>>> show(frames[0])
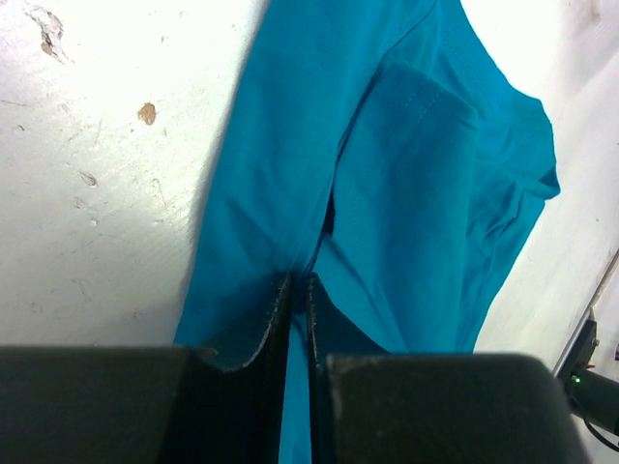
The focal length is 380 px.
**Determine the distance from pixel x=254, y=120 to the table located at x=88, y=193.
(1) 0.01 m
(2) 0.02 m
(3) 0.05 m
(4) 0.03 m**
(3) 0.05 m

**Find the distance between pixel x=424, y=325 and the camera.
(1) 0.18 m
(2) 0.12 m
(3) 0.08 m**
(1) 0.18 m

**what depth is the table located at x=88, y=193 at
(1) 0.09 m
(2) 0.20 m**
(1) 0.09 m

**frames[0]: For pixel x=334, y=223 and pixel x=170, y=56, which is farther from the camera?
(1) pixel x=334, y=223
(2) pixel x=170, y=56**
(1) pixel x=334, y=223

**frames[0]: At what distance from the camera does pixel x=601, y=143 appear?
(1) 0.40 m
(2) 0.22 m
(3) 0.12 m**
(1) 0.40 m

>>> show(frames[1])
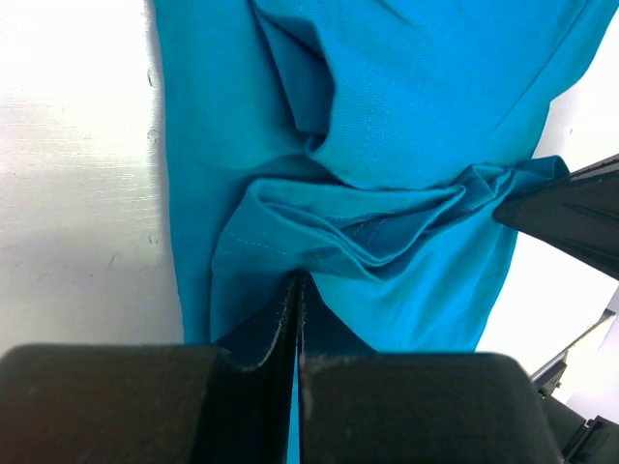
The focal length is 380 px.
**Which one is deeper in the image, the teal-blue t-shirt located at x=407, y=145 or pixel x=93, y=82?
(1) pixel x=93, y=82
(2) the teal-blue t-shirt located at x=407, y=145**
(2) the teal-blue t-shirt located at x=407, y=145

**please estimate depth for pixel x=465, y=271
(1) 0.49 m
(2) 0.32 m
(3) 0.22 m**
(3) 0.22 m

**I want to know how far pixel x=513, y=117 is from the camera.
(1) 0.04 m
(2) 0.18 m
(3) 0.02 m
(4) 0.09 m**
(2) 0.18 m

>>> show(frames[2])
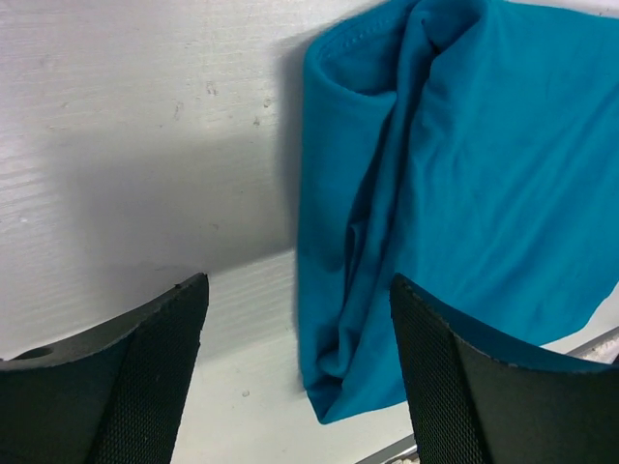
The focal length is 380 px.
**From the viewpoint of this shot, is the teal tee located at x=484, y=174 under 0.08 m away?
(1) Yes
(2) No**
(2) No

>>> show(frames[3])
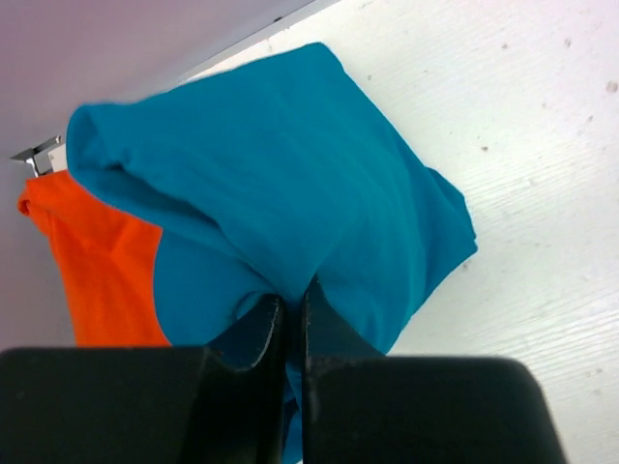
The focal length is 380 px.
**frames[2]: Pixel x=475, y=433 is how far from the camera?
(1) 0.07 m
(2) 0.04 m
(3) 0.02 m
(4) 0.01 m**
(1) 0.07 m

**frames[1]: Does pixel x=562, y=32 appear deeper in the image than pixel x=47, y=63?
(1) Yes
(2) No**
(1) Yes

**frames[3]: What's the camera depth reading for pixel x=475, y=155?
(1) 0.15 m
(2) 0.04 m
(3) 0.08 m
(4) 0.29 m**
(4) 0.29 m

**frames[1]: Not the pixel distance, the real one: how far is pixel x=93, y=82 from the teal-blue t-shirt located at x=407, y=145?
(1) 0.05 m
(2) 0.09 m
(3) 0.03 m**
(2) 0.09 m

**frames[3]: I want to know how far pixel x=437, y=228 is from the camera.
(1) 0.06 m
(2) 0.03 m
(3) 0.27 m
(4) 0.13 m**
(3) 0.27 m

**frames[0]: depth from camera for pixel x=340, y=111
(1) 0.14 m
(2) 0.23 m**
(1) 0.14 m

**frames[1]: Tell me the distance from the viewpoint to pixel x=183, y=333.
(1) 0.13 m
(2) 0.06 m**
(1) 0.13 m

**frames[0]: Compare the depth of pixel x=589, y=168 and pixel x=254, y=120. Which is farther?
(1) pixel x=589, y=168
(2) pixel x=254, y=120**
(1) pixel x=589, y=168

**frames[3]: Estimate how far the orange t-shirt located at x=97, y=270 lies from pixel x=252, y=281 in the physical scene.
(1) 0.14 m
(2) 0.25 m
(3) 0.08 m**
(2) 0.25 m

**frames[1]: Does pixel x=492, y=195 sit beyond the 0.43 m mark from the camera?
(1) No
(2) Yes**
(1) No

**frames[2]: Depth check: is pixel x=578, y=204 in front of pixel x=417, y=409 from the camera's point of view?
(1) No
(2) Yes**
(1) No

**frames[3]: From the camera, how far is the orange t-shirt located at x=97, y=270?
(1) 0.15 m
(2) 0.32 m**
(2) 0.32 m

